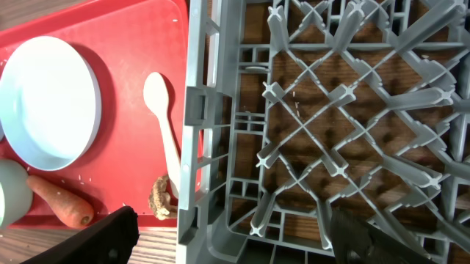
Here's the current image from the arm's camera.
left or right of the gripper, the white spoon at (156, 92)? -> left
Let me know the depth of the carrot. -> approx. 12.5 inches
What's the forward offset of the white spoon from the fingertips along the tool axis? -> approx. 8.4 inches
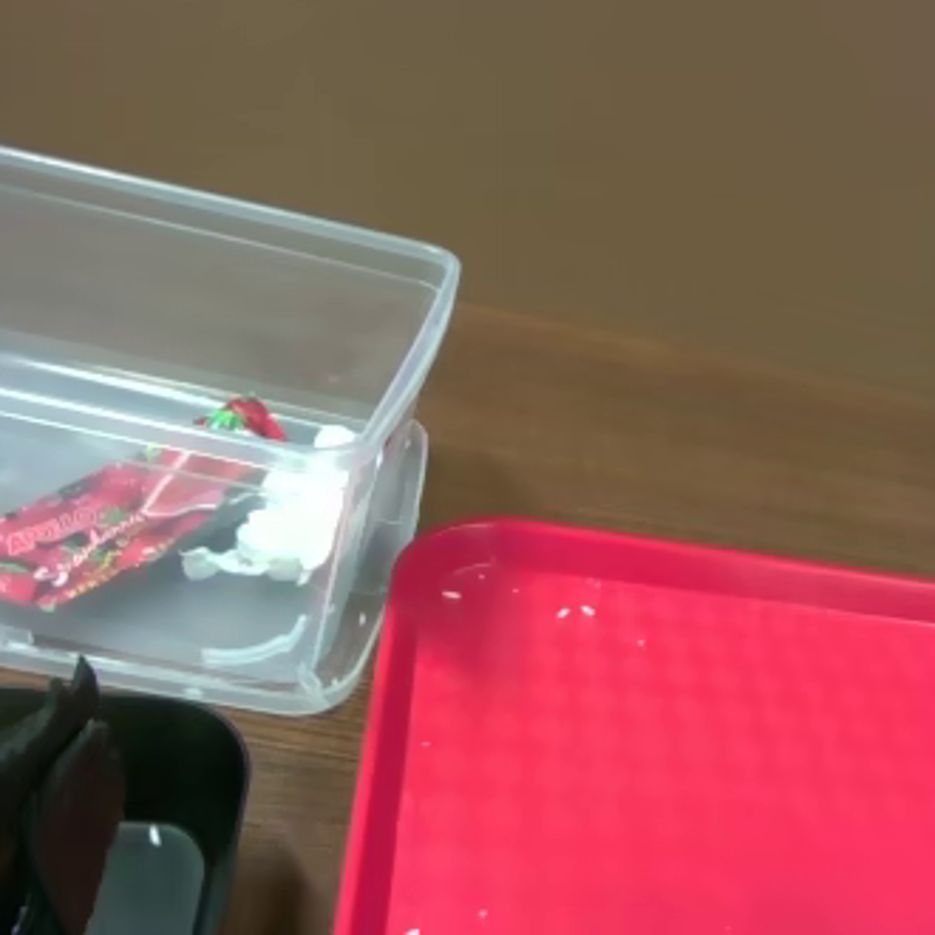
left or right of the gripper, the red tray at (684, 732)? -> right
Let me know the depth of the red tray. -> approx. 12.9 inches
